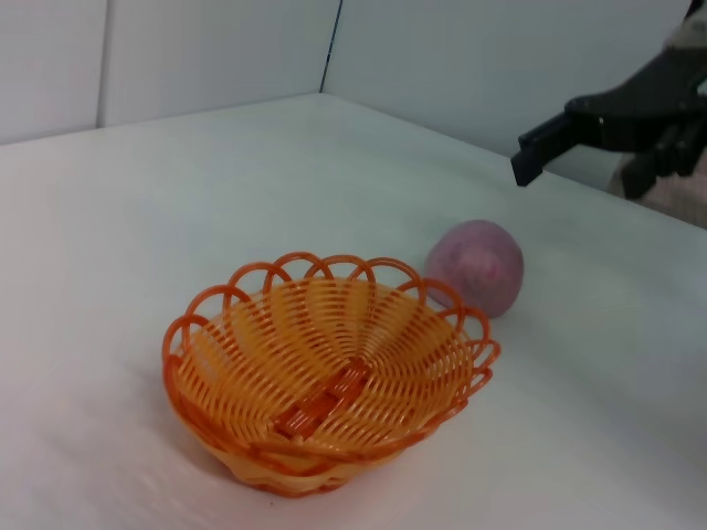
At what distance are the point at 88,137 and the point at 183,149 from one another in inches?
2.77

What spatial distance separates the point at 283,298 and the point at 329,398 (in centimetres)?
5.5

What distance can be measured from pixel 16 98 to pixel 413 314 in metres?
0.305

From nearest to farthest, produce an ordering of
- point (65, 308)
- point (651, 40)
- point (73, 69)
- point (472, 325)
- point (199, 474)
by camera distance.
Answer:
1. point (199, 474)
2. point (65, 308)
3. point (472, 325)
4. point (73, 69)
5. point (651, 40)

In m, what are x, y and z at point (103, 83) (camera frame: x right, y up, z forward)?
(-0.182, 0.139, 0.509)

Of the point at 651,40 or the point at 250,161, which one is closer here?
the point at 250,161

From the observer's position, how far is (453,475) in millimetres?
282

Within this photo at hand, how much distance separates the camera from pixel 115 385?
0.918 ft

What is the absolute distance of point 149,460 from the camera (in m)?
0.249

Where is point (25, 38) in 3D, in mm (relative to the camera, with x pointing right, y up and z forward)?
(-205, 148, 435)

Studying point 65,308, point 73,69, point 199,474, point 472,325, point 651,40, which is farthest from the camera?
point 651,40

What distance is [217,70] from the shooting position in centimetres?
62.5

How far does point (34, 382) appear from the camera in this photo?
0.885ft

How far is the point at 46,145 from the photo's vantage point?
1.559 ft

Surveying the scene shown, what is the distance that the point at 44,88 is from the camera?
1.525 ft

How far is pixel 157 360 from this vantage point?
0.984 feet

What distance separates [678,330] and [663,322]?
0.036 ft

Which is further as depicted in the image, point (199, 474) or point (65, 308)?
point (65, 308)

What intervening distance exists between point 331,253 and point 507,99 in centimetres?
42.1

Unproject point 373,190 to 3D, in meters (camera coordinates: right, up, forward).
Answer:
(0.024, 0.066, 0.567)

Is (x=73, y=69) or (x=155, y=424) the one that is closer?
(x=155, y=424)

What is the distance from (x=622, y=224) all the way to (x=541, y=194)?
81 millimetres

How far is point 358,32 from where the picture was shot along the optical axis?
0.794m
